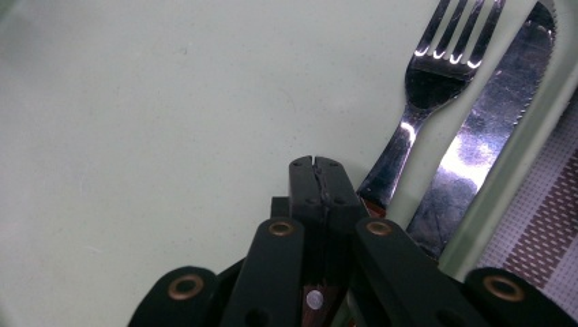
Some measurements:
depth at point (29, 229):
170 mm.
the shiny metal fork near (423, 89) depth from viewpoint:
112 mm.
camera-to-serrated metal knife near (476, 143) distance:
99 mm.
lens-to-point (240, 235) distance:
124 mm.
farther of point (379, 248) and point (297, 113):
Point (297, 113).
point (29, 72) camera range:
220 mm.
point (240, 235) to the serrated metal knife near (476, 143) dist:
95 mm.
